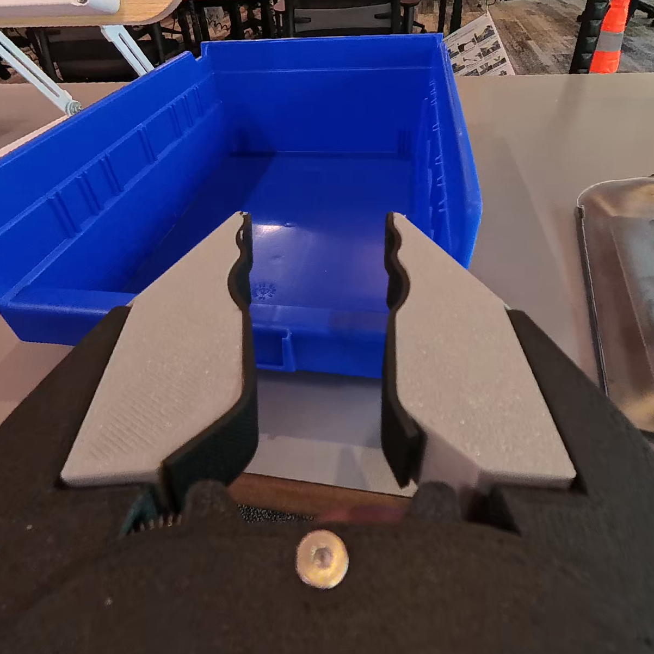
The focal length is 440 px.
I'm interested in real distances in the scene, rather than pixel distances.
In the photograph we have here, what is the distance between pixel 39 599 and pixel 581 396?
8.0cm

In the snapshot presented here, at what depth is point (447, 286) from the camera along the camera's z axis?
100mm

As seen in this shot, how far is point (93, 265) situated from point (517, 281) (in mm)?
252

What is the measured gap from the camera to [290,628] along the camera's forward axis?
0.050 metres

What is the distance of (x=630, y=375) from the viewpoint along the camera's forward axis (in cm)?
21.0

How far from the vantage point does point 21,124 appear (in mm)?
523

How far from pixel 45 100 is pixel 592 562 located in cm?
77.8

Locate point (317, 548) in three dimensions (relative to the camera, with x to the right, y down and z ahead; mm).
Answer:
(-1, 25, 57)

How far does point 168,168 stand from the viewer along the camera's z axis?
31.3 cm

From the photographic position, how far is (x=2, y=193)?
19.3 centimetres

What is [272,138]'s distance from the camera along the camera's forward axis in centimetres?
40.2

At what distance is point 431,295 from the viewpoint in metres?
0.097

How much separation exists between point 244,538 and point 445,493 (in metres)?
0.027

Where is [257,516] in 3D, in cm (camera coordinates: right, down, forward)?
(-3.0, 7.6, 20.0)

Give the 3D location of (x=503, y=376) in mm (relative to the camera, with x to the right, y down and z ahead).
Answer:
(31, 7, 80)

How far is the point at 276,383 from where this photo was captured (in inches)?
8.89
